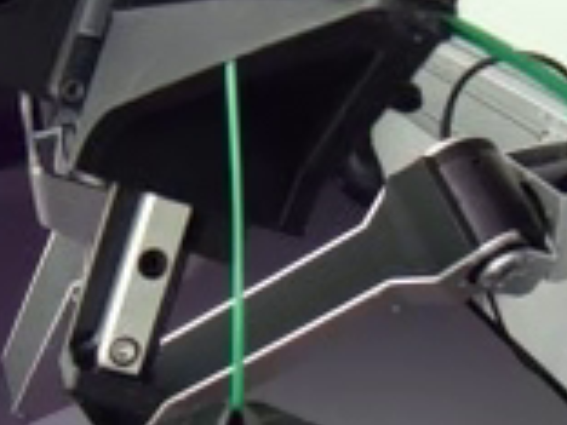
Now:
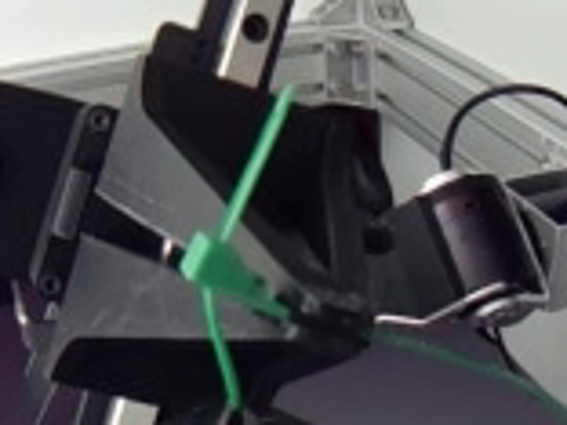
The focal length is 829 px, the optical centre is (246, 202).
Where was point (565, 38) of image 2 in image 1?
[562, 12]
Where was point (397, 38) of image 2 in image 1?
hidden
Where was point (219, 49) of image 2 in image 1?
moved
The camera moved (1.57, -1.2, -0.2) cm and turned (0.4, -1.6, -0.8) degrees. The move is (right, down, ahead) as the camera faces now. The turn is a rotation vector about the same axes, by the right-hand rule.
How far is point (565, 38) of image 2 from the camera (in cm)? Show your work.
Same point in image 1: (562, 12)
Lens distortion: too large to triangulate
Depth: about 53.3 cm
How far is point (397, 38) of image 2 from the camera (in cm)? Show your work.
Same point in image 1: hidden, so can't triangulate
Depth: about 72.9 cm
